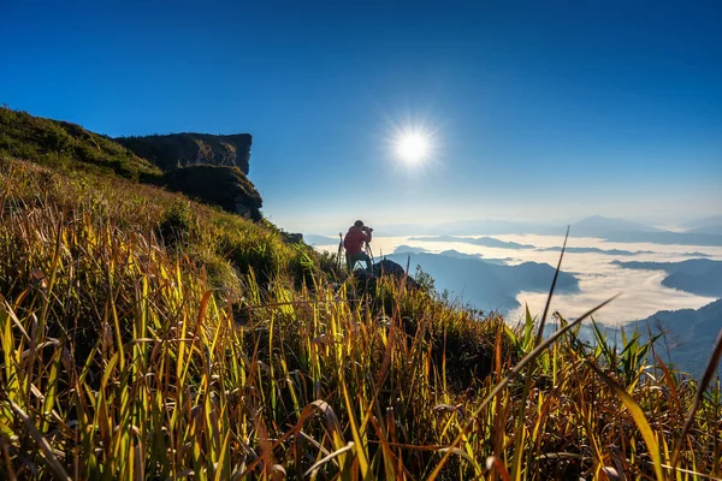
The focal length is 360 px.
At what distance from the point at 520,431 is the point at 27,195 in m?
6.49

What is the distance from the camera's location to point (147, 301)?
1.94 meters

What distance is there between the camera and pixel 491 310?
15.4 feet

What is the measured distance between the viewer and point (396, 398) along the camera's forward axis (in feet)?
6.40

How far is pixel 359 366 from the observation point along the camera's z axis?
219cm

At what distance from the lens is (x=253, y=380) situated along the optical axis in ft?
6.04

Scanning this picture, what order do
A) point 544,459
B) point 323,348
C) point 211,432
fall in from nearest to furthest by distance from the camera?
point 211,432 → point 544,459 → point 323,348

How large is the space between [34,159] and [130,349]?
18.3 metres

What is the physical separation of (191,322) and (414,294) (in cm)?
407

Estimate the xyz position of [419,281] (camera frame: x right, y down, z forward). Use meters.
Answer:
(1.43, 1.02, 8.79)

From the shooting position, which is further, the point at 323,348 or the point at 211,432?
the point at 323,348

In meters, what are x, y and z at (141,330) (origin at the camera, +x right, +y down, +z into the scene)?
(-1.09, 0.44, 1.77)

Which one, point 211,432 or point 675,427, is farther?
point 675,427

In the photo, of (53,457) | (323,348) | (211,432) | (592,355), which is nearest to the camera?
(53,457)

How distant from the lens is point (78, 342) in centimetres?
239

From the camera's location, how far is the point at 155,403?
4.09 feet

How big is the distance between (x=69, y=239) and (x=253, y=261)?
194 inches

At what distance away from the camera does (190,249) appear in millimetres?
6004

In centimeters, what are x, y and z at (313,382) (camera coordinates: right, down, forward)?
(-28, 85, 212)

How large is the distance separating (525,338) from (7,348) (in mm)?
3633

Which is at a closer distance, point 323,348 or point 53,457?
point 53,457

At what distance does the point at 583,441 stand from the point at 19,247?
4116mm

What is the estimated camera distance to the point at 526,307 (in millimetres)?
3467
